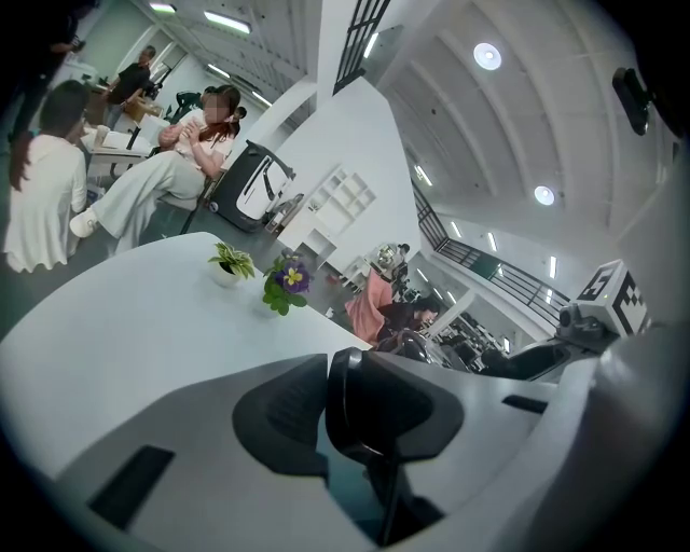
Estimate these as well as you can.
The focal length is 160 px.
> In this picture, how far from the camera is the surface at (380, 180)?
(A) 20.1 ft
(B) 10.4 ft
B
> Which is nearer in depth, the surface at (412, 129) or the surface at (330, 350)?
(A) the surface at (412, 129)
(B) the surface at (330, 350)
B
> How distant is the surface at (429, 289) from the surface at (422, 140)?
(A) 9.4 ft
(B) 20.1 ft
B
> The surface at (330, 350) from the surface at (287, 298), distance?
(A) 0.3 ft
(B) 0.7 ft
B
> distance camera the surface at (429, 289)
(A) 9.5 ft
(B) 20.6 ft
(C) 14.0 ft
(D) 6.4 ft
B
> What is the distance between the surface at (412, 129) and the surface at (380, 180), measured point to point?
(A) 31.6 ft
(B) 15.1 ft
B
